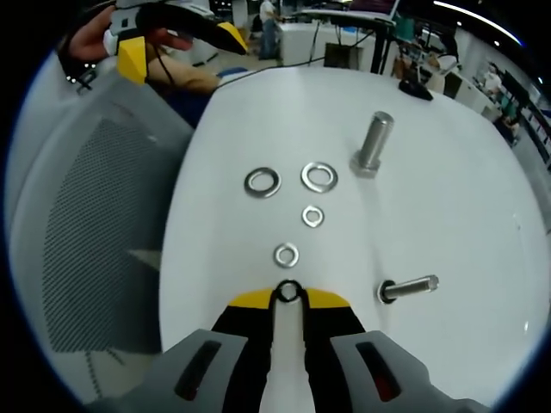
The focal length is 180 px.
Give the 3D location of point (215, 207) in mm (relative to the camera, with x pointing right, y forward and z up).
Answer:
(-61, 164, 2)

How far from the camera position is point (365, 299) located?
0.381 feet

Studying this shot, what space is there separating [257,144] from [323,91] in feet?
0.593

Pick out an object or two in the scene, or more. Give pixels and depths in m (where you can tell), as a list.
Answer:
- table (465, 215)
- small washer (289, 291): 0.125 m
- large bolt (373, 144): 0.140 m
- small bolt (410, 287): 0.083 m

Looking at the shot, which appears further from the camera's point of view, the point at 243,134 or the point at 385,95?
the point at 385,95

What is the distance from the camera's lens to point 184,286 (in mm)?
129

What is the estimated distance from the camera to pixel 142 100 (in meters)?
0.153

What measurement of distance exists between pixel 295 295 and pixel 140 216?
195 millimetres

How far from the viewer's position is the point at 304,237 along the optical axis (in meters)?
0.145

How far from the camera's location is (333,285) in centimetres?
12.5

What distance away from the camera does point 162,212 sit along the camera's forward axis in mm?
210

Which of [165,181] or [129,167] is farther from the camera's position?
[165,181]

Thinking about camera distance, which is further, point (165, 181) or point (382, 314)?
point (165, 181)

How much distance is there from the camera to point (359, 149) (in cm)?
19.1

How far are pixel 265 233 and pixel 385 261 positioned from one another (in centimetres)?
10.3

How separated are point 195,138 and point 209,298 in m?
0.209

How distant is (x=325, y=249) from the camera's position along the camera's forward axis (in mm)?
139

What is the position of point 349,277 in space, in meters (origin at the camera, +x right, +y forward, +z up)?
(0.053, 0.126, -0.051)
